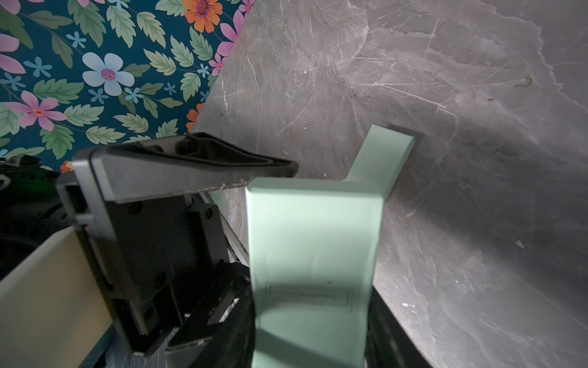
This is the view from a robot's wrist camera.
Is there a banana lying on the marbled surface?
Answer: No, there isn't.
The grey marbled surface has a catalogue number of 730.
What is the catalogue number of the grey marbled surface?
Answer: 730
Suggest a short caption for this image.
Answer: Gripper beside pale green blocks
Tell me the distance from the camera to the spot at (284, 259). In cm, please. Answer in JSON.
Answer: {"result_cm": 8.0}
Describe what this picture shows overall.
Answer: A dark robotic gripper reaches in from the left over a grey marbled surface. A pale green block is close to the camera, with another pale green piece lying behind it. In the upper left corner there is a dark blue floral pattern with pink, orange and pale flowers.
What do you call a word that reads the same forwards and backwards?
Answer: A palindrome
Report the depth value at the point at pixel (313, 248). In cm, please. Answer in JSON.
Answer: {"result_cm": 7.8}
